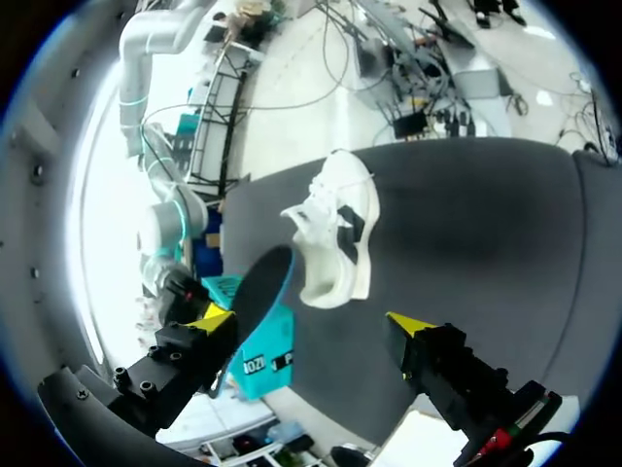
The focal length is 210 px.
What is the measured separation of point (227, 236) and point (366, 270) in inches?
29.45

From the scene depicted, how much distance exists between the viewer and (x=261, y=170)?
2195 millimetres

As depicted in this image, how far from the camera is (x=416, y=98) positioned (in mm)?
795

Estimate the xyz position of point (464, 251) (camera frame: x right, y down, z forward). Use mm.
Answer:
(226, 19, 244)

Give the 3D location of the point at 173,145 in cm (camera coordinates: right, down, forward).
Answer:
(-181.8, -122.5, 204.6)

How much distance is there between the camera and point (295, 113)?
1752 mm

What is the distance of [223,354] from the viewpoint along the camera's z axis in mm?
84

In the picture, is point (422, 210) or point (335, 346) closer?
point (422, 210)

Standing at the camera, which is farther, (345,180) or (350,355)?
(350,355)

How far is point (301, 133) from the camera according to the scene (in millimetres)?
1680

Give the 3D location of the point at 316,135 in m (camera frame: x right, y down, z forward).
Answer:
(0.038, -0.848, 1.545)

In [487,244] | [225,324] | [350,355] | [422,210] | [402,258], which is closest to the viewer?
[225,324]

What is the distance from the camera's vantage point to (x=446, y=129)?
707mm

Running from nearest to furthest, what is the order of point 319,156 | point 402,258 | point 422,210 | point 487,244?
point 487,244 < point 422,210 < point 402,258 < point 319,156

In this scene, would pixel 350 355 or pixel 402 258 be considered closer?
pixel 402 258

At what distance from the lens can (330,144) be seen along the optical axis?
1.419 m

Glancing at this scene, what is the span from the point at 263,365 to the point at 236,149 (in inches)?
121.41

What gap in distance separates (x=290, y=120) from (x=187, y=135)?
4.964ft

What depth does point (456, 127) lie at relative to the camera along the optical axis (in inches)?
26.28

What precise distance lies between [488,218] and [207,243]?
2.826 metres

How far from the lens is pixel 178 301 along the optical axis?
0.911 feet

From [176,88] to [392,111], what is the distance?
3190mm

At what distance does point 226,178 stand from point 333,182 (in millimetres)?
3156
